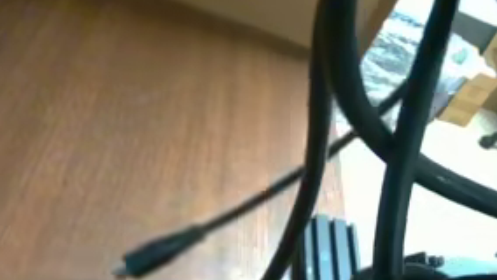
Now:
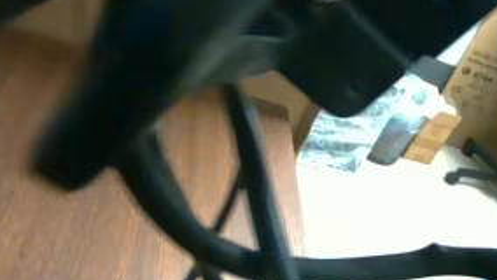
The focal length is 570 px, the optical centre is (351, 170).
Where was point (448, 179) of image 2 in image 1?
[483, 143]
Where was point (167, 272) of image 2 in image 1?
[205, 209]
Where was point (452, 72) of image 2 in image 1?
[494, 33]
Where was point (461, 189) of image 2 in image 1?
[495, 154]
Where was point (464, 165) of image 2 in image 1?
out of view
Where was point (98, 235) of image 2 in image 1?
[139, 169]
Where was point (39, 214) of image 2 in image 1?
[81, 145]
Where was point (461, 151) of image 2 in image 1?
out of view
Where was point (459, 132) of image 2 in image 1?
out of view
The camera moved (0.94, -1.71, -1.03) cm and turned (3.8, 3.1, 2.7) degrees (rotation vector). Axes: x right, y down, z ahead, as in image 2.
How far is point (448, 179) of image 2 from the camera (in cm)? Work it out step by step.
Match in image 1: (483, 143)
Lens distortion: small
Corrected for the turn = (483, 143) rotated by (-3.8, -3.1, -2.7) degrees = (450, 176)
Parallax in y = 176 - 179 = -3 px, too small to triangulate
Depth ≈ 280.9 cm
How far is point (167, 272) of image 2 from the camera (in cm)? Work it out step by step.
Match in image 1: (205, 209)
Lens distortion: small
Corrected for the turn = (205, 209) rotated by (-3.8, -3.1, -2.7) degrees = (173, 256)
Parallax in y = 256 - 272 = -16 px
Pixels from centre = 256 - 170 = 86 px
Depth = (focal length * move down - pixels from centre * move ahead) / parallax = (570 * (-1.71) - 86 * (-1.03)) / (-16) = (-974.7 - (-88.58)) / (-16) = -886.12 / (-16) = 55.4 cm
